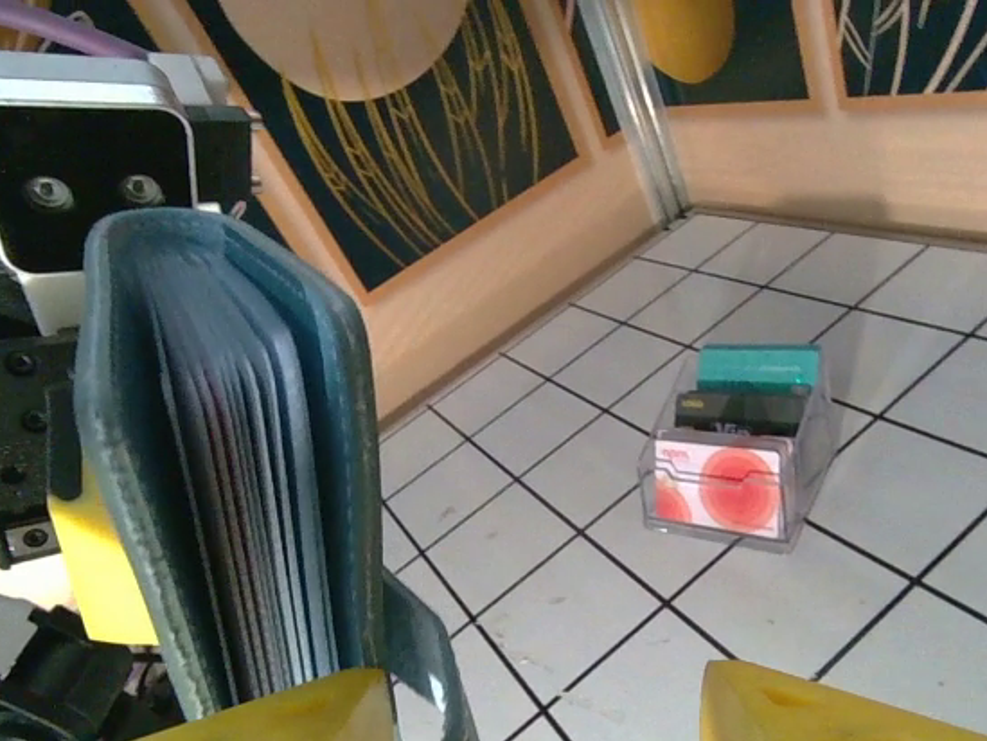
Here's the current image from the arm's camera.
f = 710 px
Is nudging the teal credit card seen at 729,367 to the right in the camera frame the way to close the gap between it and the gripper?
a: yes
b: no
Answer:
b
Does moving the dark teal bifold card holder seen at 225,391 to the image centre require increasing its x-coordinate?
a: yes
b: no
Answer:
a
